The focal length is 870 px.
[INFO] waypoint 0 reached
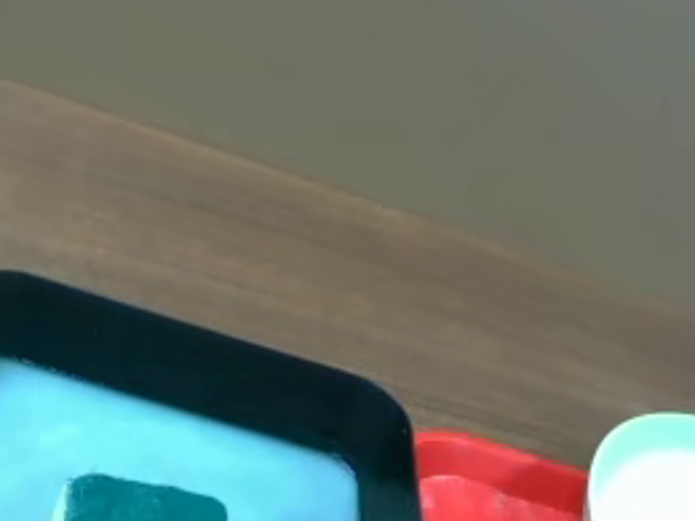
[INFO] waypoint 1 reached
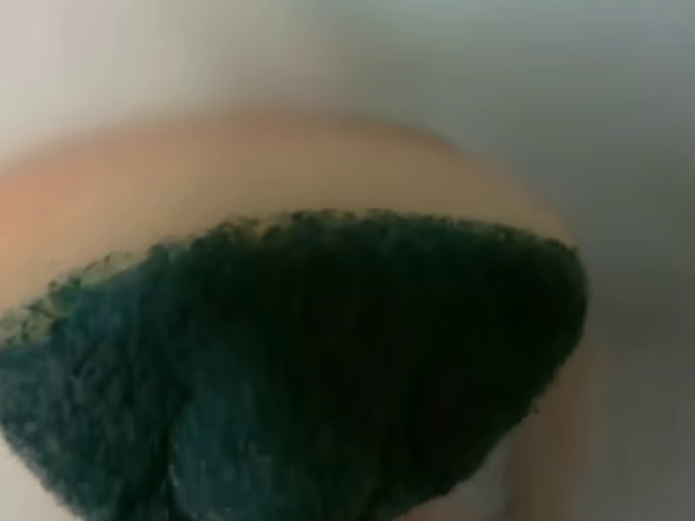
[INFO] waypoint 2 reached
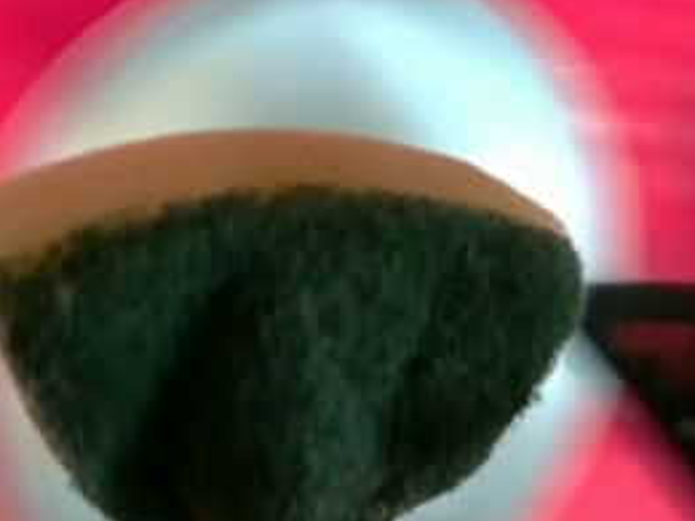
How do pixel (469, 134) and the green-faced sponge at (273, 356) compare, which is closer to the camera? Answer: the green-faced sponge at (273, 356)
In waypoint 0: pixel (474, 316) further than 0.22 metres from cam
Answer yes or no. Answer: yes
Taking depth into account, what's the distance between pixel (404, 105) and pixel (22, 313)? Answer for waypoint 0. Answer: 0.335 metres
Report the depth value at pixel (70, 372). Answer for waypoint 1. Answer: 0.071 metres
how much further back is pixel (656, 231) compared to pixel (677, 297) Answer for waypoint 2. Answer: 0.074 metres
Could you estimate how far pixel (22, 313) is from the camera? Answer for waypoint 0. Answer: 0.341 metres
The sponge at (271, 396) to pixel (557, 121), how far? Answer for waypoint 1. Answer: 0.048 metres
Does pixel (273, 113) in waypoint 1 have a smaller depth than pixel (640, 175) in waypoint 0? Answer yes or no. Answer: yes
